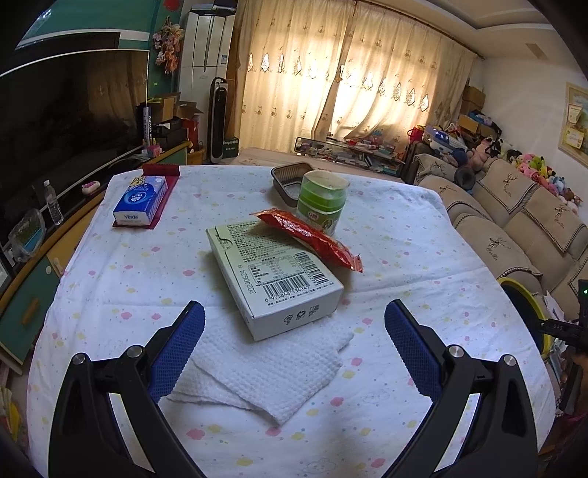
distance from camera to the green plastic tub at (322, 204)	24.0 cm
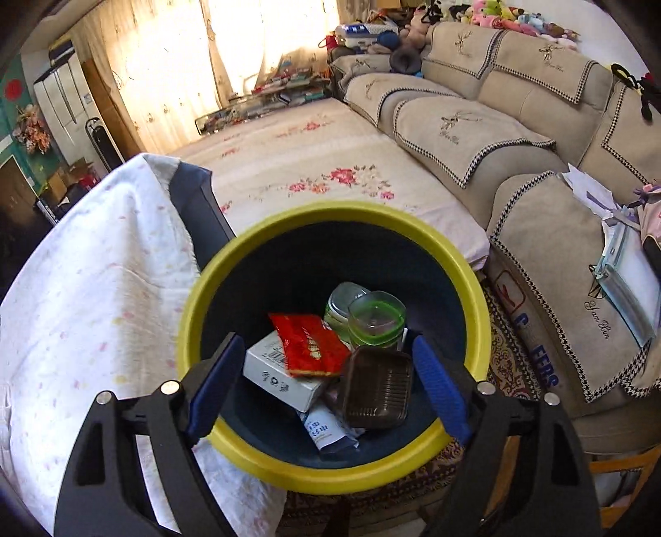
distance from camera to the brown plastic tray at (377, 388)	19.8 cm
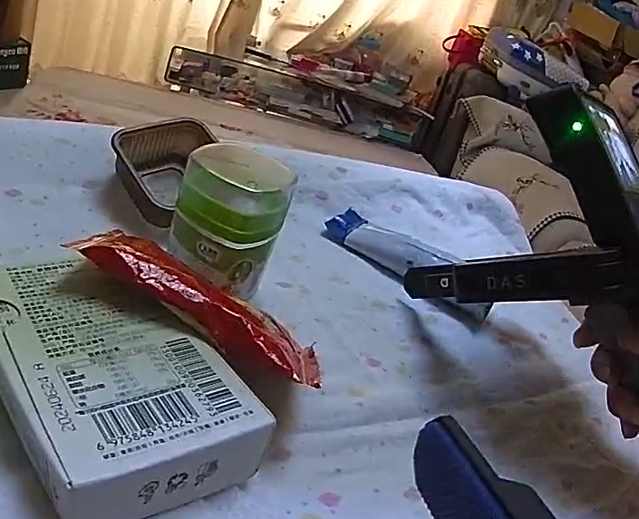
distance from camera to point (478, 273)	26.8 cm
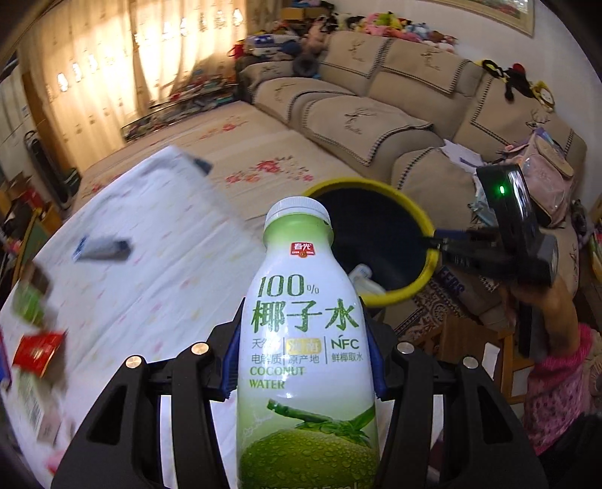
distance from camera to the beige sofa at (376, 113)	103.6 cm
